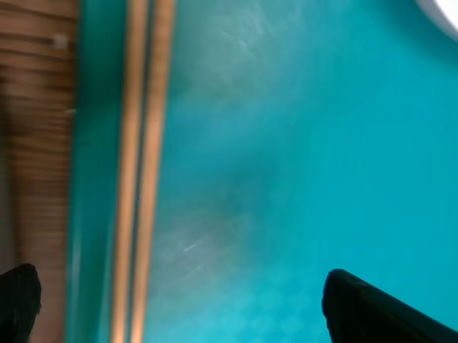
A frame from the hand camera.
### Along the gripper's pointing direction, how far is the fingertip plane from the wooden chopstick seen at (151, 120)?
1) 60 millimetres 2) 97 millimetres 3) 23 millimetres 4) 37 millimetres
1)

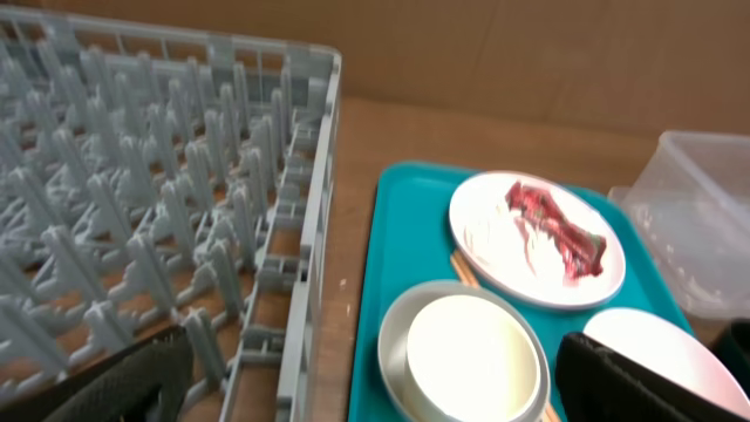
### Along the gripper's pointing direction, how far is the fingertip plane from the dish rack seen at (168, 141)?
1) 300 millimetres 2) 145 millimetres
1)

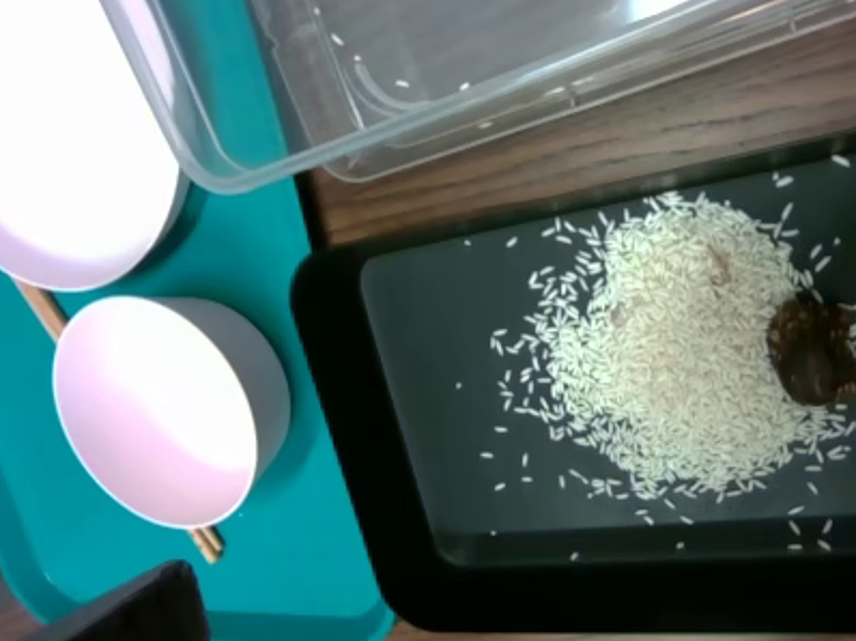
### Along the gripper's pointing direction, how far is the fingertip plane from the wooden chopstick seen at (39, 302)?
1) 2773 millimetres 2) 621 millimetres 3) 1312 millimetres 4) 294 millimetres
4)

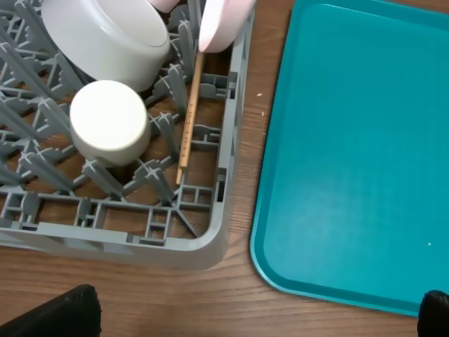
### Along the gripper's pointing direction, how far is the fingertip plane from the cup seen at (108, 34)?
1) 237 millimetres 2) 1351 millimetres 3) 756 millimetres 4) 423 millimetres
1)

